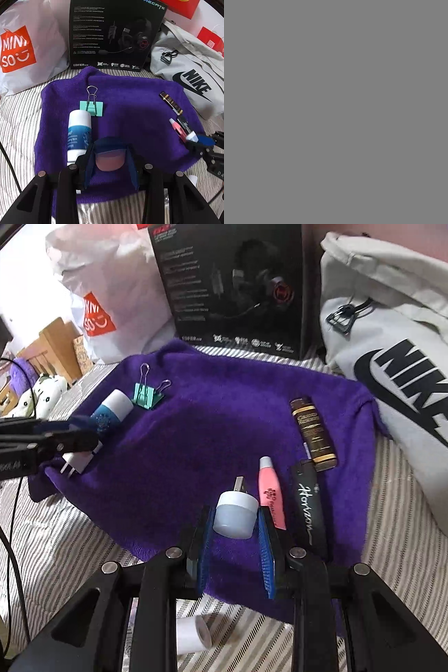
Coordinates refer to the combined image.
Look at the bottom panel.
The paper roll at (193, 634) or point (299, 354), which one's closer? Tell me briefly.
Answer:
The paper roll at (193, 634), it seems.
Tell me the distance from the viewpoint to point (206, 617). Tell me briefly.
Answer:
About 11.8 cm from the camera.
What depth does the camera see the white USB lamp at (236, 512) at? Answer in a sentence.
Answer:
I'd say 10.8 cm.
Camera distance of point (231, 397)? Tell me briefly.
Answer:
Close to 23.4 cm.
